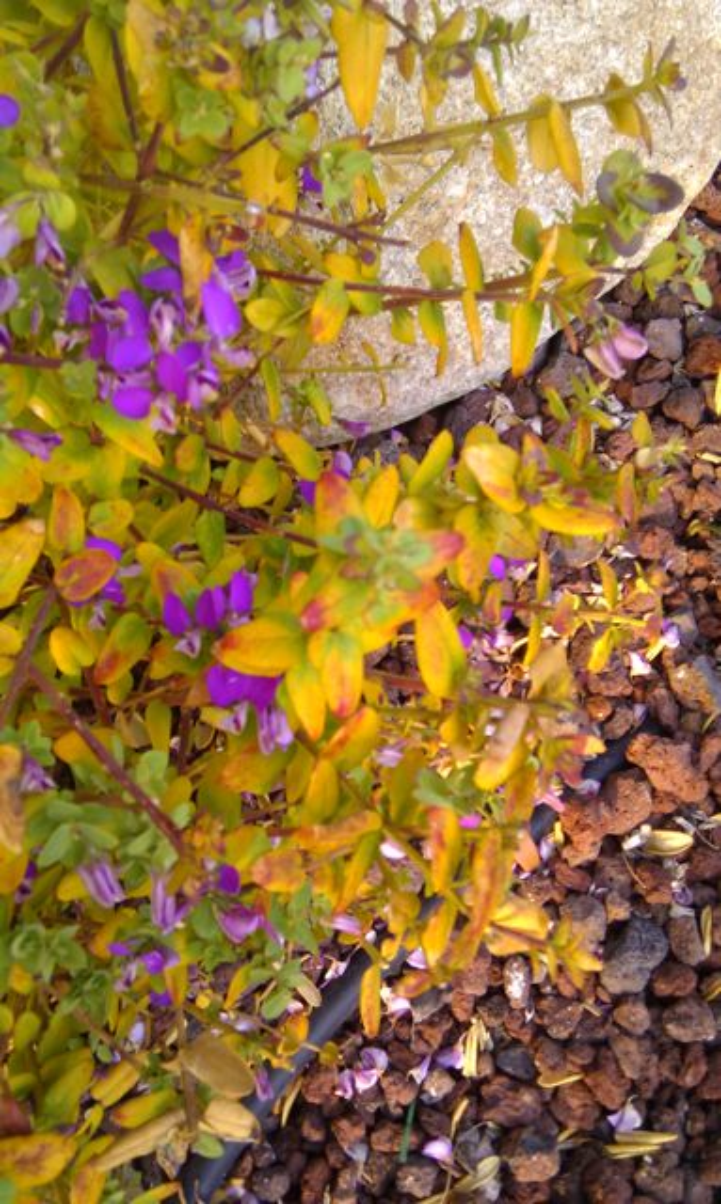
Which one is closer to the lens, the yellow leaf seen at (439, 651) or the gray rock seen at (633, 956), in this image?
the yellow leaf
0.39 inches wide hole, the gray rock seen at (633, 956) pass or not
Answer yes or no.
no
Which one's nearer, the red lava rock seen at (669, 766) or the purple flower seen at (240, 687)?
the purple flower
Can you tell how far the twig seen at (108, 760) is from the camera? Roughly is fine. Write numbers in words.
twenty inches
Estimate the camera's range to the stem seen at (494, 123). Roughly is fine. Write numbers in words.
twenty inches
